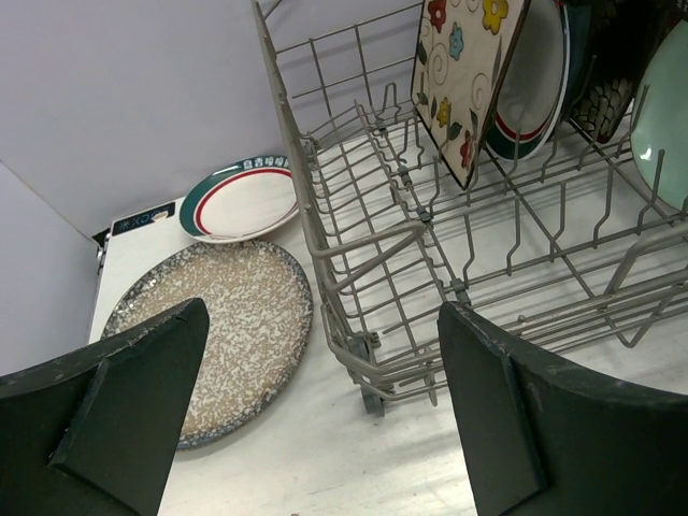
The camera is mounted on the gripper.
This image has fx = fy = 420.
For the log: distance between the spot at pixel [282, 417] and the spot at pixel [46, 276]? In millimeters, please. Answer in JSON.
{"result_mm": 404}
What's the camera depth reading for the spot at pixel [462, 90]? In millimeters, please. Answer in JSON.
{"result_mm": 459}
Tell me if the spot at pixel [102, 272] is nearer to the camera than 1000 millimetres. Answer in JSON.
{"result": true}
